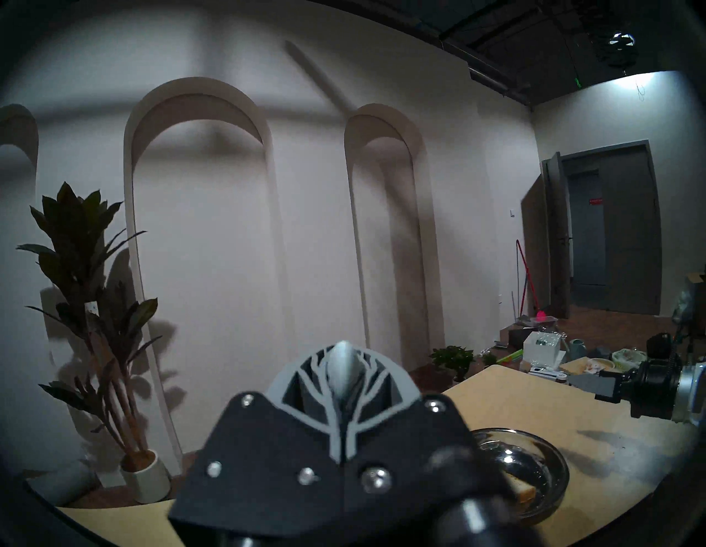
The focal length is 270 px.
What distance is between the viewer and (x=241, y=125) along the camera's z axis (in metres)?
1.62

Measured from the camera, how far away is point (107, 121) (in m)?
1.09

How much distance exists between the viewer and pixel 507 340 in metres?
2.75

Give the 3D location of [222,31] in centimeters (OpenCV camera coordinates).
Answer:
(-76.4, -147.5, 135.8)

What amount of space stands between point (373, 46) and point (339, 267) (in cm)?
178.7

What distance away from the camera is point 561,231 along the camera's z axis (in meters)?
3.39

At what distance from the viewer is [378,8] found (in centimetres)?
186.6

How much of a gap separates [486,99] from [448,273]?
2428 mm

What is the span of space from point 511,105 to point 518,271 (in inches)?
92.14

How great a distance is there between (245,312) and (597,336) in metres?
3.39

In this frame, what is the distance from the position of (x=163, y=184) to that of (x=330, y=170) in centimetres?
100.6

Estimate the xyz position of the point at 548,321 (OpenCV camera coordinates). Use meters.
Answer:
(2.202, 0.550, 2.698)

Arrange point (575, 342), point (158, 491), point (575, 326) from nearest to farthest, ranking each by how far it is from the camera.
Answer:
point (158, 491) < point (575, 342) < point (575, 326)

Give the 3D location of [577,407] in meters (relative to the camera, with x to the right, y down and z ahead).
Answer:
(0.500, 0.296, 0.483)

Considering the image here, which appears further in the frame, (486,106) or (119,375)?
(486,106)

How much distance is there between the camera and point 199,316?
1.52m

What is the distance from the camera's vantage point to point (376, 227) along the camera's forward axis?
7.050ft

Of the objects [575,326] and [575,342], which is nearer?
[575,342]

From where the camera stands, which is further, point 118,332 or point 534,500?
point 118,332

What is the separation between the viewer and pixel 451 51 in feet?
8.00

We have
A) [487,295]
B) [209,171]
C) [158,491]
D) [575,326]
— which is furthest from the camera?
[575,326]

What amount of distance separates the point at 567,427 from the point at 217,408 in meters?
1.77

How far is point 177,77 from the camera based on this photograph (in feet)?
4.13
